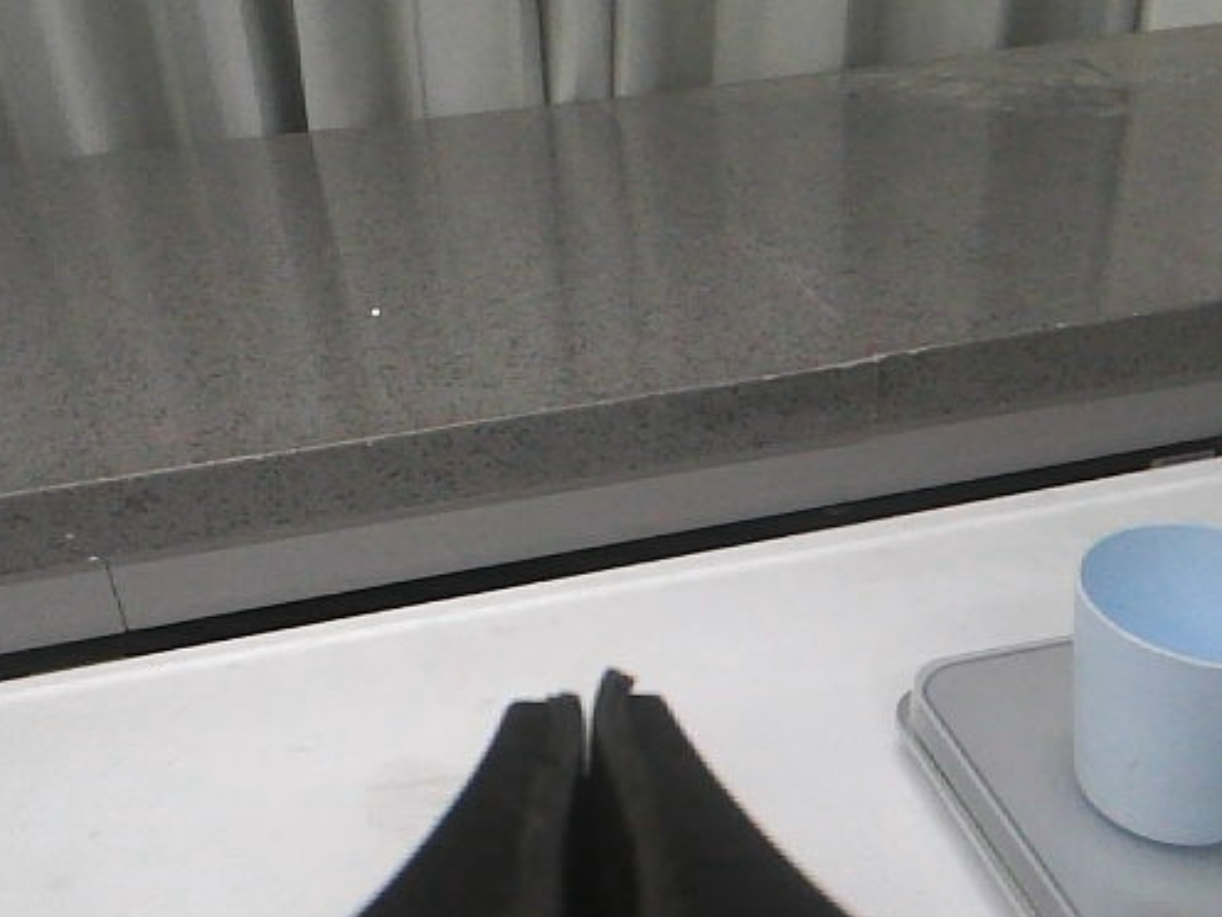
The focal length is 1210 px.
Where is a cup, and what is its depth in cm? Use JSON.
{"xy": [1208, 627], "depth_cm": 39.9}
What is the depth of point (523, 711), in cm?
11.8
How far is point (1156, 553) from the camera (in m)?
0.394
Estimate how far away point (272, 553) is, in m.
0.565
